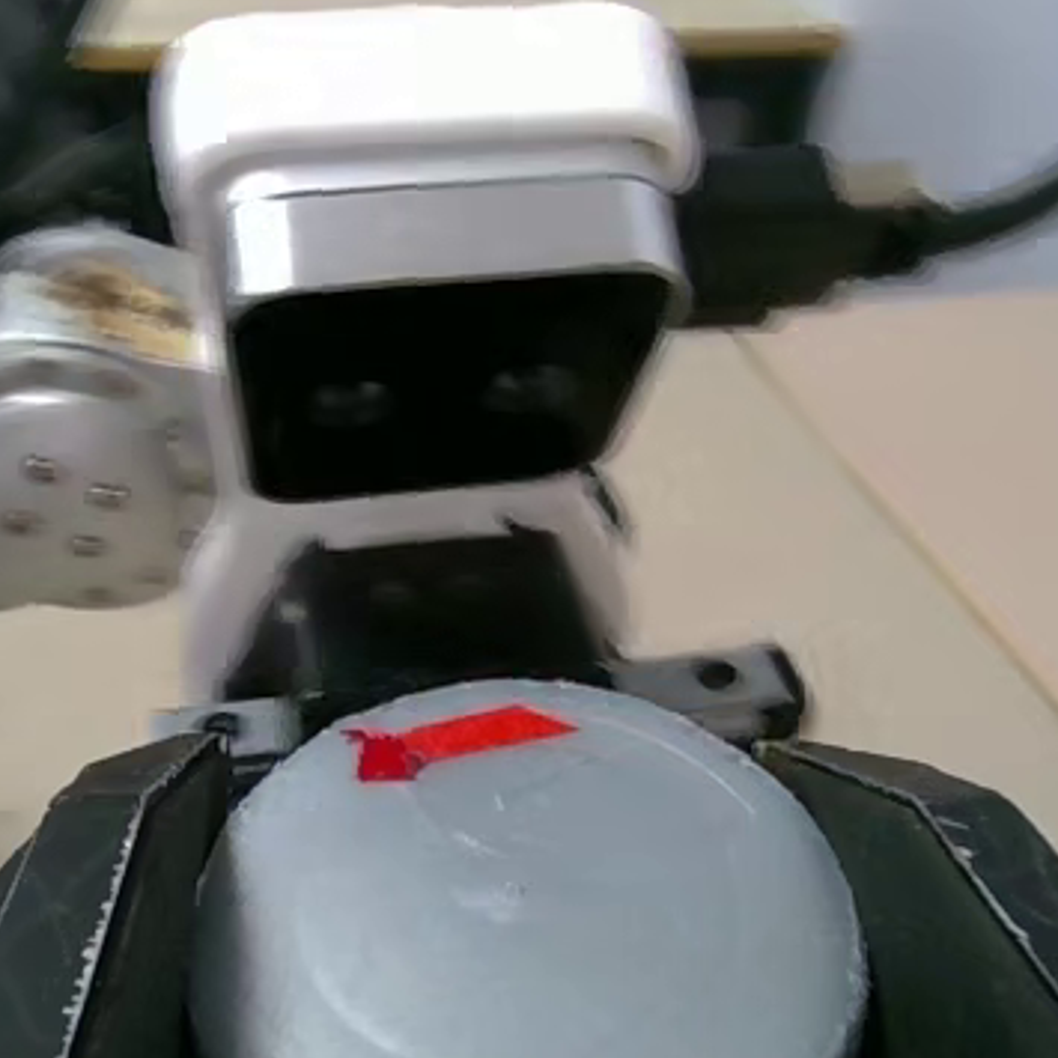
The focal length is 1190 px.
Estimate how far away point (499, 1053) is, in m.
0.073
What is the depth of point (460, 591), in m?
0.142
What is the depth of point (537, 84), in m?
0.102
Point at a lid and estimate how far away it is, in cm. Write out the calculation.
Position in the image: (523, 952)
Edges: (198, 945), (856, 1044)
Size in pixels = √((856 - 198)² + (1044 - 945)²) = 665 px
Physical size ≈ 4.4 cm
Depth = focal length × physical size / size in pixels = 1190 × 4.4 / 665 = 7.9 cm
